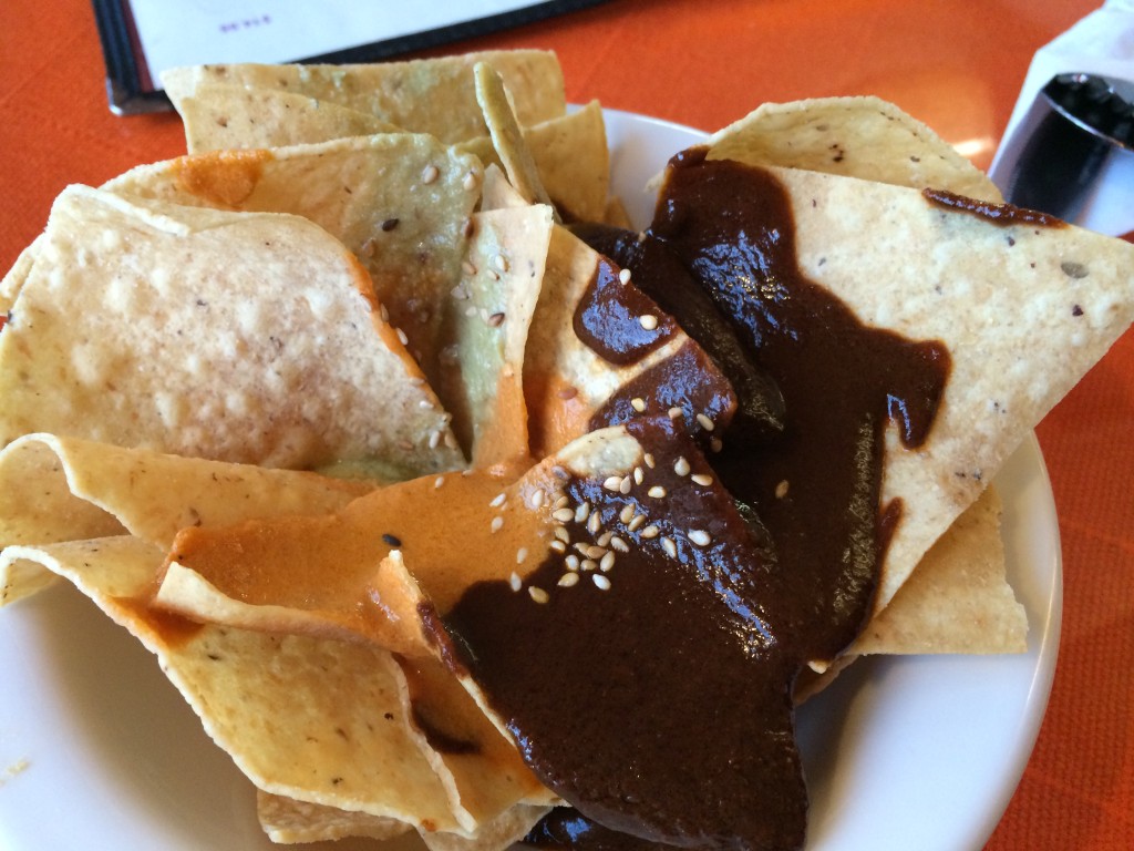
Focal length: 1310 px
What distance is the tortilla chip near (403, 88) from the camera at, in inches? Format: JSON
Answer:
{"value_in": 9.0}
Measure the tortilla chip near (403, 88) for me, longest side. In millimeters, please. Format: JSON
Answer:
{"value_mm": 70}
